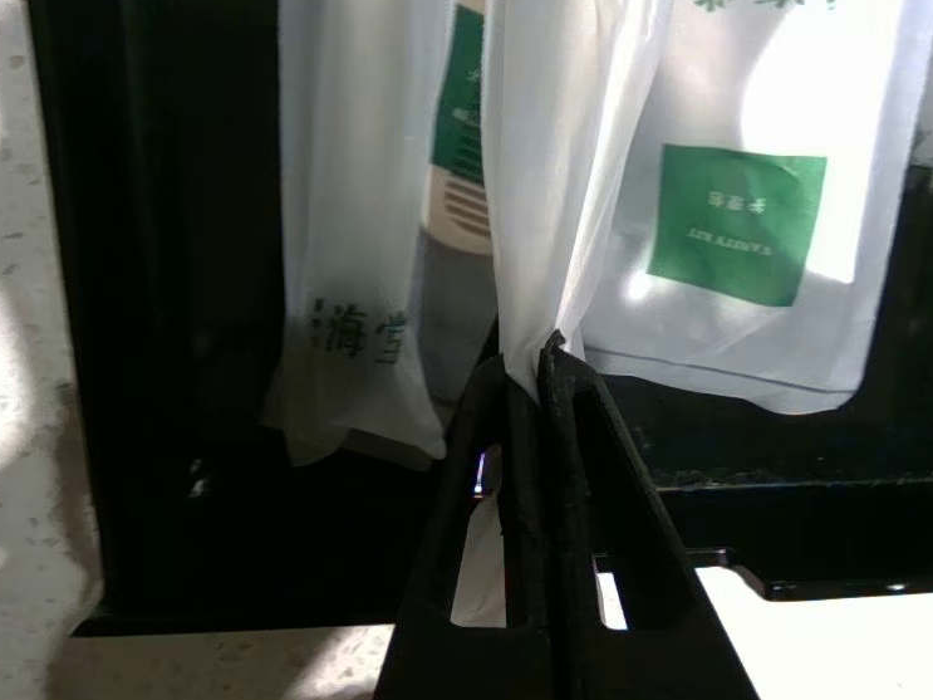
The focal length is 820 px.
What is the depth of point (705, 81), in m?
0.152
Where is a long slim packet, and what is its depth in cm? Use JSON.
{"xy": [565, 143], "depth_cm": 13.3}
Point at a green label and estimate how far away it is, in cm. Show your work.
Position in the image: (741, 218)
Edge pixels: (657, 215), (812, 234)
Size in the image = sqrt((812 - 657)**2 + (234 - 215)**2) = 156 px
Physical size ~ 2.9 cm
Distance = focal length * physical size / size in the image = 820 * 2.9 / 156 = 15.2 cm
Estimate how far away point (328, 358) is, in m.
0.161
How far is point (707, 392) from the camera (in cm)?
17.4
